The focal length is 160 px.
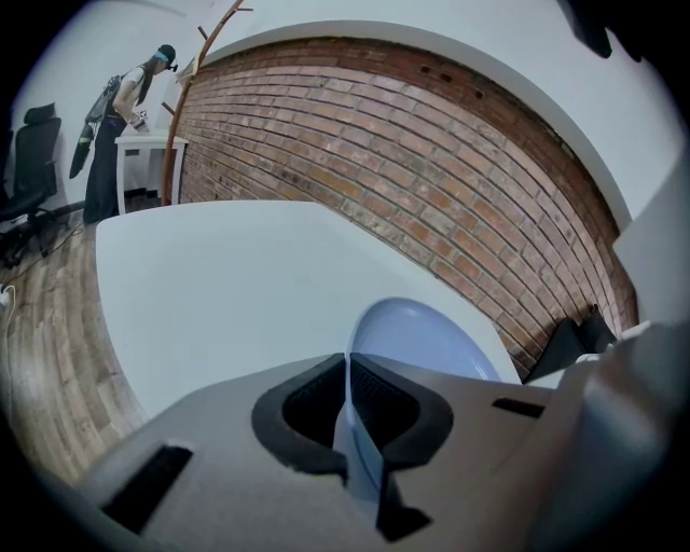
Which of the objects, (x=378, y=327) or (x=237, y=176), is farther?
(x=237, y=176)

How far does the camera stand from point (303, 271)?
9.18 inches

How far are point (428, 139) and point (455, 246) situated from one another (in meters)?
0.356

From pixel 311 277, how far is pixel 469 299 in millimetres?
575

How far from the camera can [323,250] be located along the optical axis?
31.2cm

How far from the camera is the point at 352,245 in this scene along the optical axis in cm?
39.9

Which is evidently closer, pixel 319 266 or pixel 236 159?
pixel 319 266

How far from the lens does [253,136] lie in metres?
0.591

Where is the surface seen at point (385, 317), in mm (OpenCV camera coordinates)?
(50, 53, 190)

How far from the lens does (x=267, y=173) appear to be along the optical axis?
0.630 meters

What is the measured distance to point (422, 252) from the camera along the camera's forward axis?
518 millimetres

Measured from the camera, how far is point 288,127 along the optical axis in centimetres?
52.6

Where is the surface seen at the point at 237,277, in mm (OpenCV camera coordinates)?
(-121, 4, 165)

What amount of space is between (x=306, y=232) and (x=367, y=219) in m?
0.283

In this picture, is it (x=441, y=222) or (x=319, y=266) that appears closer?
(x=319, y=266)

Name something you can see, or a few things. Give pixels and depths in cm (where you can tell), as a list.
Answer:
- brick wall (431, 182): 43.4 cm
- person (118, 109)
- table (215, 281): 14.5 cm

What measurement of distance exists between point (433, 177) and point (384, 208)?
0.190m

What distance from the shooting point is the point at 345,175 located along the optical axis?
1.717ft
